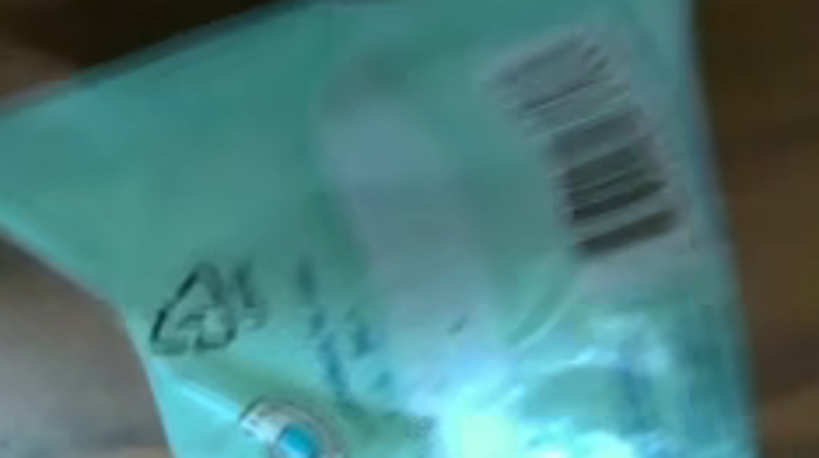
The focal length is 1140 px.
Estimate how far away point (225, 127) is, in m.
0.118
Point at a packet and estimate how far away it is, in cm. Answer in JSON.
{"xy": [369, 194], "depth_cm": 11.7}
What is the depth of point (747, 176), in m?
0.156
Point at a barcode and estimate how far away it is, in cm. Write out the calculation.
Pixel: (565, 82)
Endpoints: (547, 48), (640, 239)
Span in the image = sqrt((640 - 547)**2 + (239 - 48)**2) = 212 px
True span ~ 2.3 cm
Depth = focal length * true span / span in the image = 1140 * 2.3 / 212 = 12.4 cm
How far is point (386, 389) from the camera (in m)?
0.120
